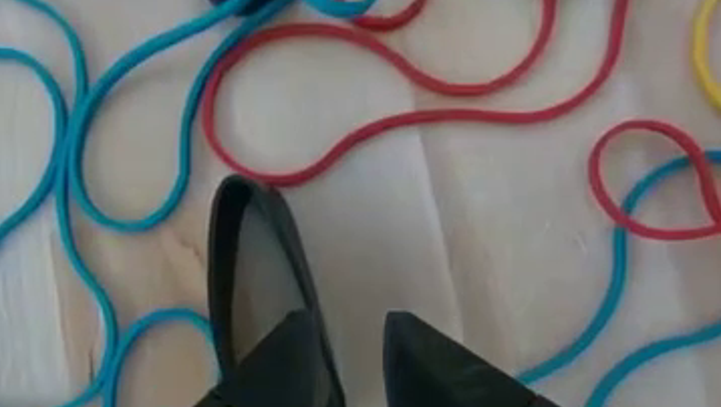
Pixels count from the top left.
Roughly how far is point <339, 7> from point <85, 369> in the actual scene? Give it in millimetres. ~95 millimetres
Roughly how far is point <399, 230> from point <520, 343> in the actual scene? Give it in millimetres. ~35 millimetres
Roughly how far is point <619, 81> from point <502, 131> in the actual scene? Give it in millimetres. ~28 millimetres
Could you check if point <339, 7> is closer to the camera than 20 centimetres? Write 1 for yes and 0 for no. 1
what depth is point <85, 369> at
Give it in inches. ~5.4 inches
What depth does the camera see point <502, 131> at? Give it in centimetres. ~14.7 centimetres
